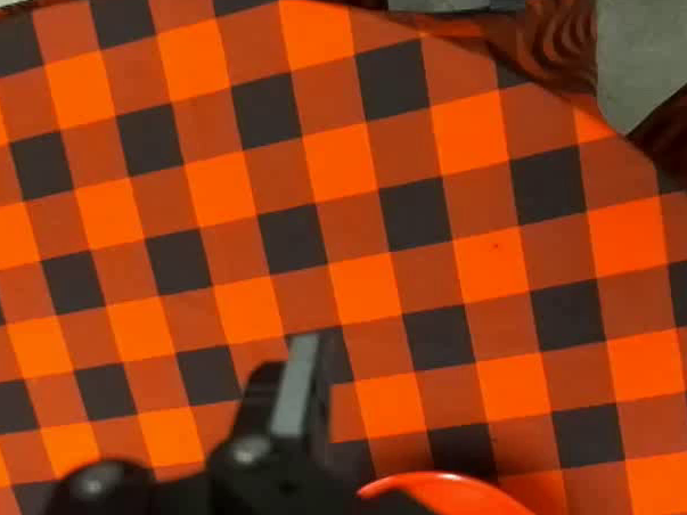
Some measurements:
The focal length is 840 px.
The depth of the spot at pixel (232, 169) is 53.4 centimeters.
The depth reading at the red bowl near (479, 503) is 51.4 centimeters.
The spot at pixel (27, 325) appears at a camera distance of 60.5 centimeters.
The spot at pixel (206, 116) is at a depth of 53.0 centimeters.
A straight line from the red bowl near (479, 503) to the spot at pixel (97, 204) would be 31.4 centimeters long.
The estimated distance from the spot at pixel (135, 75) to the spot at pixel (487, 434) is 31.9 centimeters.
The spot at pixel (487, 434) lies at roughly 53.3 centimeters from the camera.
